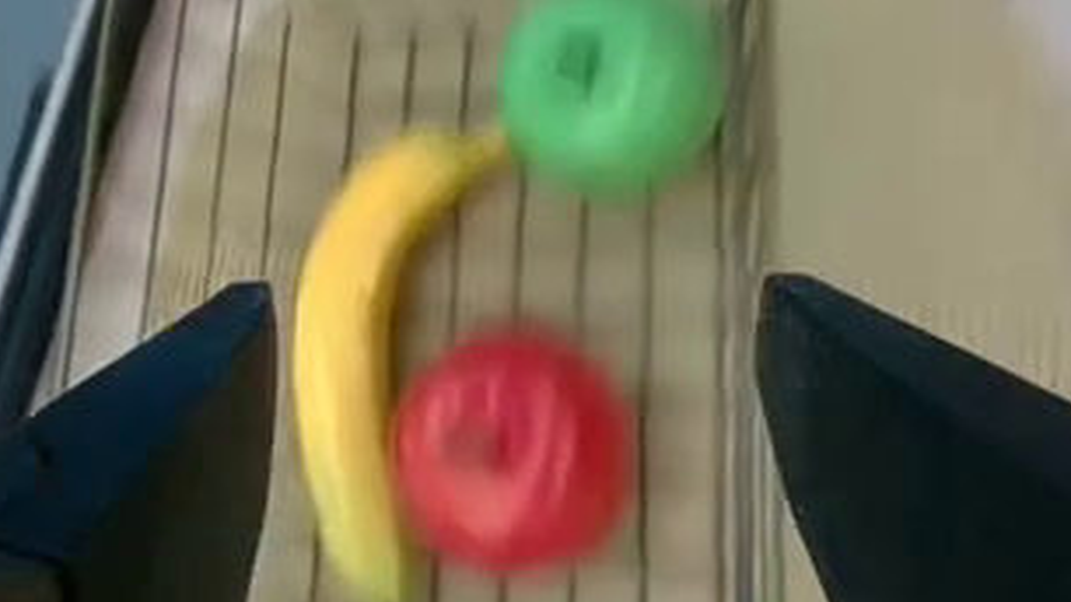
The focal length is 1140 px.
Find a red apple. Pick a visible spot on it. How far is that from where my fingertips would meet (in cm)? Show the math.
Where the fingertips would meet: at (514, 333), depth ≈ 11.0 cm
Red apple: at (505, 446), depth ≈ 35.2 cm
Ahead = object depth - fingertip depth = 35.2 - 11.0 = 24.2 cm
Right of the fingertips ≈ 2.0 cm
Down from the fingertips ≈ 7.8 cm
Straight-line distance = √(ahead² + right² + down²) = √(24.2² + 2.0² + 7.8²) = 25.5 cm
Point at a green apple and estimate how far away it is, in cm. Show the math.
Position in the image: (610, 78)
Opposite edges: (502, 95), (725, 78)
Apparent size = √((725 - 502)² + (95 - 78)²) = 224 px
True size ≈ 7.5 cm
Depth = focal length · true size / apparent size = 1140 · 7.5 / 224 = 38.2 cm
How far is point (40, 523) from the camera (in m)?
0.062
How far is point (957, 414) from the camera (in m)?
0.075
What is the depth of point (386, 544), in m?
0.401
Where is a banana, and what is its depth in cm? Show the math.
Position in the image: (358, 351)
Opposite edges: (329, 563), (425, 129)
Apparent size = √((425 - 329)² + (563 - 129)²) = 444 px
True size ≈ 16.4 cm
Depth = focal length · true size / apparent size = 1140 · 16.4 / 444 = 42.1 cm
